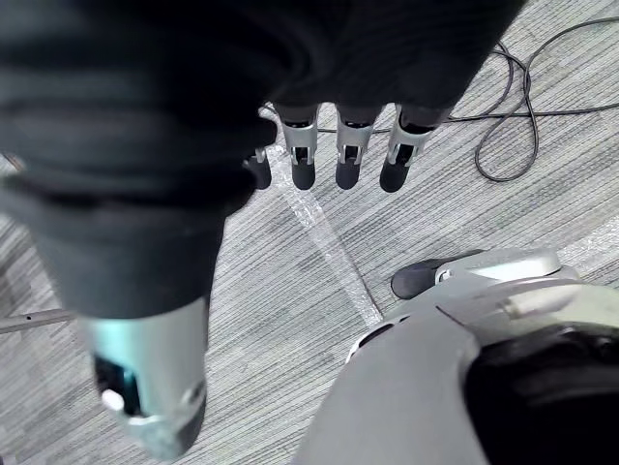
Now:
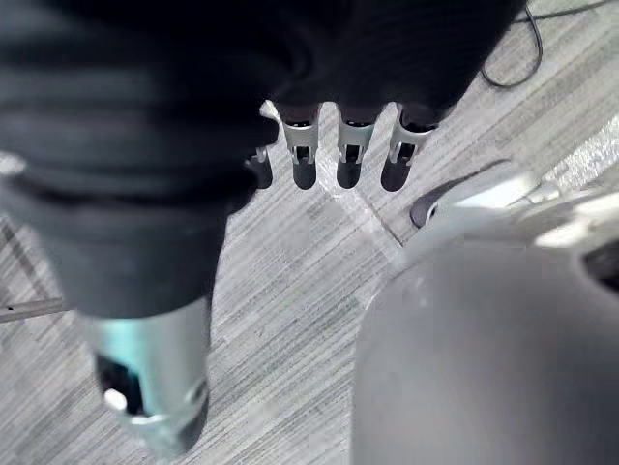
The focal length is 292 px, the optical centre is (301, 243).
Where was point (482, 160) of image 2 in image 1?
[464, 245]
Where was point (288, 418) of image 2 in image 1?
[258, 451]
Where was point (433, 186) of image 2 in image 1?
[416, 261]
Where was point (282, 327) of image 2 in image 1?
[263, 367]
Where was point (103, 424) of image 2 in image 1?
[100, 421]
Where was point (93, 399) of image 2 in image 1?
[92, 398]
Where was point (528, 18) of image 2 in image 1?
[529, 114]
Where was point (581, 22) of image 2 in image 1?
[583, 124]
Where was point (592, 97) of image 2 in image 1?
[582, 201]
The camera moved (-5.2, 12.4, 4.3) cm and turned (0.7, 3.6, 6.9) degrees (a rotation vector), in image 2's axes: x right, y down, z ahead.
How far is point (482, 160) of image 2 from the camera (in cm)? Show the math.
Same point in image 1: (464, 245)
Lens distortion: small
With the camera's turn undone = (464, 245) rotated by (-0.7, -3.6, -6.9) degrees = (440, 231)
Parallax in y = 231 - 160 = 71 px
Pixels from centre = 231 - 243 = -12 px
Depth = (focal length · move down - pixels from centre · move ahead) / parallax = (292 · 12.4 - (-12) · 4.3) / 71 = (3620.8 - (-51.6)) / 71 = 3672.4 / 71 = 51.7 cm
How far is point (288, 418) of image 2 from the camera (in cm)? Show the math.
Same point in image 1: (258, 451)
Lens distortion: small
With the camera's turn undone = (258, 451) rotated by (-0.7, -3.6, -6.9) degrees = (265, 463)
Parallax in y = 463 - 418 = 45 px
Pixels from centre = 463 - 243 = 220 px
Depth = (focal length · move down - pixels from centre · move ahead) / parallax = (292 · 12.4 - 220 · 4.3) / 45 = (3620.8 - 946) / 45 = 2674.8 / 45 = 59.4 cm
